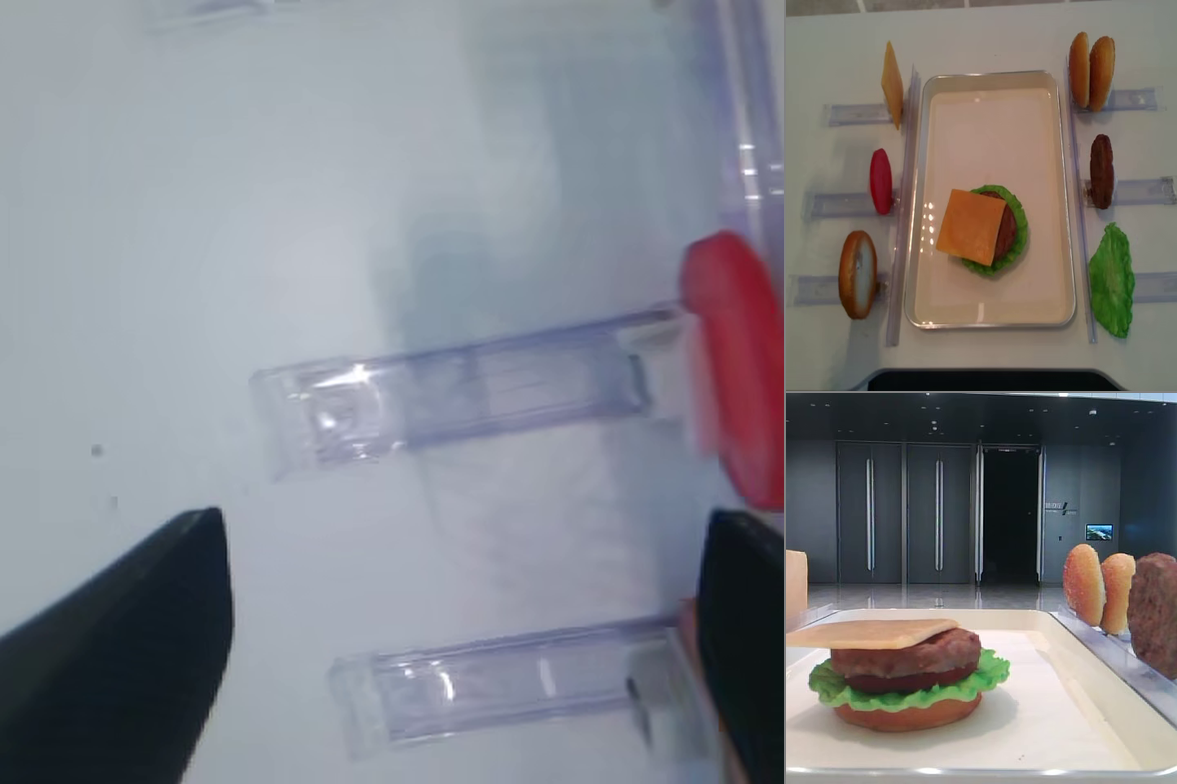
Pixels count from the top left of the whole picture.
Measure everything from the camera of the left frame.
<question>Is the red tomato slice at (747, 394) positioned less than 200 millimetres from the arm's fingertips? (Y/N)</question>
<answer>Y.</answer>
